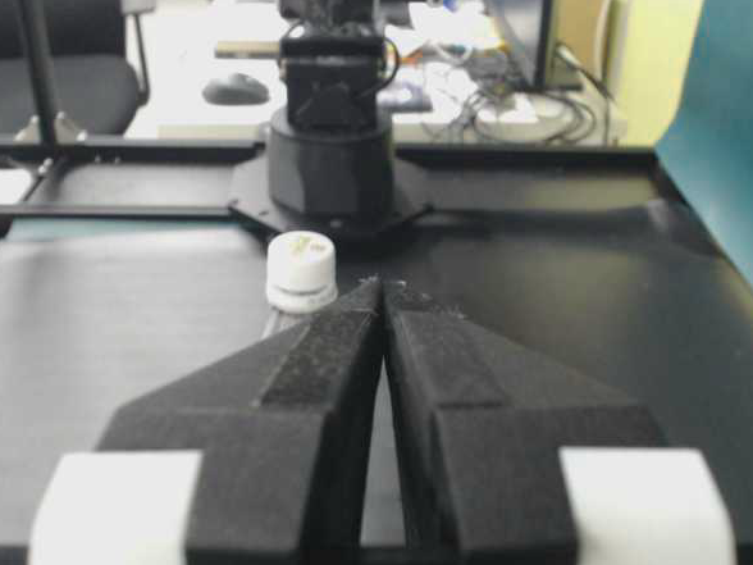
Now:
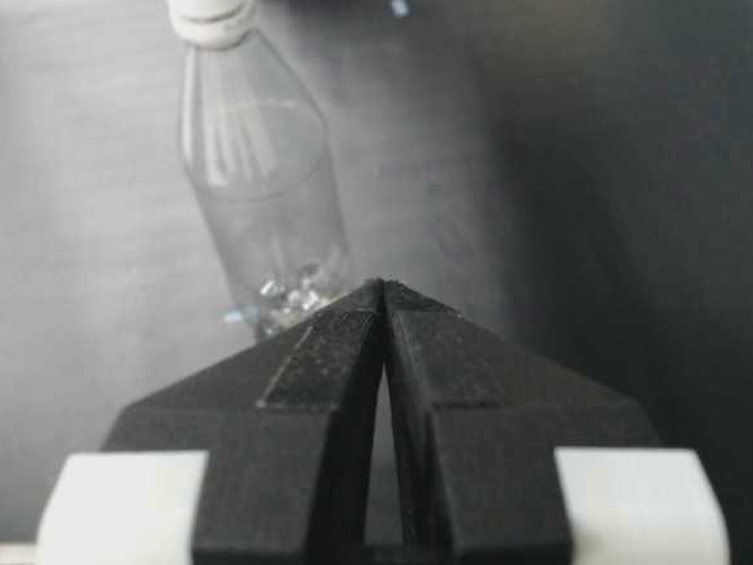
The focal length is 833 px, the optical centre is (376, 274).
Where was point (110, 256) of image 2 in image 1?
hidden
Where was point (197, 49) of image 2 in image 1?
[280, 313]
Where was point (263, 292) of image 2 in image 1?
hidden
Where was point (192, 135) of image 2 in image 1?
hidden
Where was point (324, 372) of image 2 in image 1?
on the gripper
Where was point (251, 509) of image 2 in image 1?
on the gripper
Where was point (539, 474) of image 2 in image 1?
on the gripper
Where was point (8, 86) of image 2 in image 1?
[76, 317]
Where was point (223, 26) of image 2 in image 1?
[308, 300]
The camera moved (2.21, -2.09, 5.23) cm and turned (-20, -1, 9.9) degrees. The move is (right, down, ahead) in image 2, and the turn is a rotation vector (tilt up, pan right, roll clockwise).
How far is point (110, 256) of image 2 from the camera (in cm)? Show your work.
Same point in image 1: hidden, so can't triangulate
Depth by eye ~ 44.9 cm
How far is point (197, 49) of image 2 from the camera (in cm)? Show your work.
Same point in image 1: (280, 313)
Lens distortion: small
Without the rotation = (280, 313) rotated by (20, 1, -9.9) degrees = (273, 32)
Shift in x = 273 - 197 = 76 px
Pixels from centre = 273 - 376 = -103 px
Depth = (focal length * move right - pixels from centre * move ahead) / shift = (833 * 2.21 - (-103) * 5.23) / 76 = (1840.93 - (-538.69)) / 76 = 2379.62 / 76 = 31.3 cm
